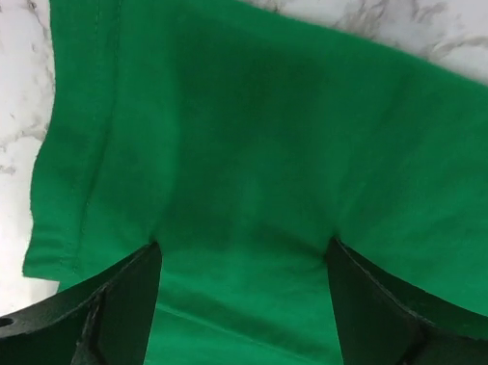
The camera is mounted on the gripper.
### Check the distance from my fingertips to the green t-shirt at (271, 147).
43 millimeters

